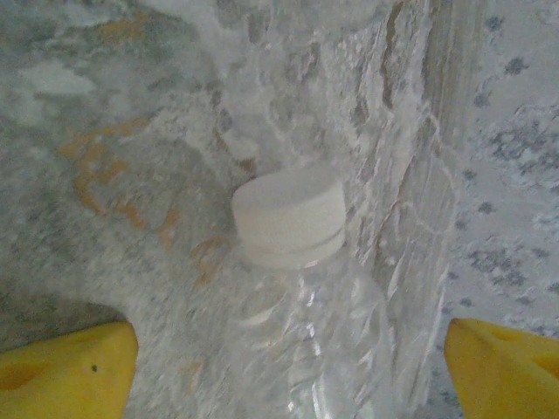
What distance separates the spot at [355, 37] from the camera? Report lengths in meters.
Its depth is about 0.126 meters.
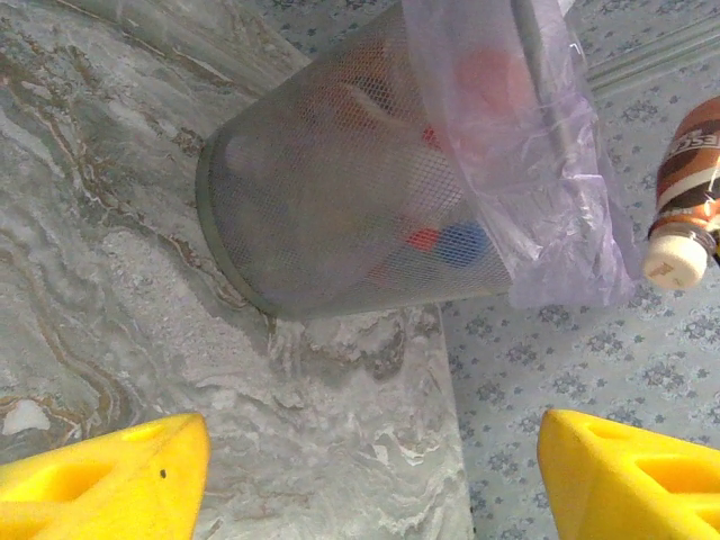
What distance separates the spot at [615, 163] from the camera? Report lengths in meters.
Its depth is about 0.703 meters.
